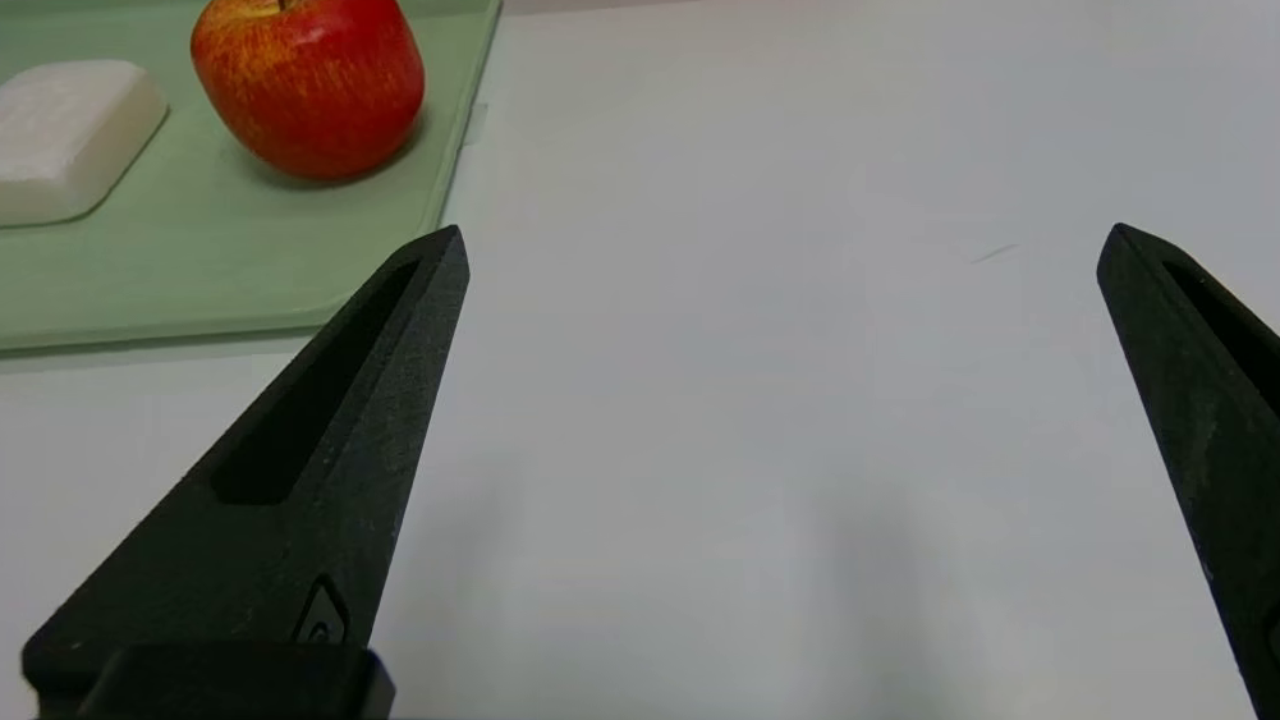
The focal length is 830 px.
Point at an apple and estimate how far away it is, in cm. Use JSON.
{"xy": [307, 63], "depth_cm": 28.7}
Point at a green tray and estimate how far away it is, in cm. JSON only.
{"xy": [221, 248], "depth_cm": 30.9}
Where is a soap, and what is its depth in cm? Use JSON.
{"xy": [33, 156], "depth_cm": 31.2}
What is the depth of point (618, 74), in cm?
38.2
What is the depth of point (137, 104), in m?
0.35
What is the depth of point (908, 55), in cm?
37.9
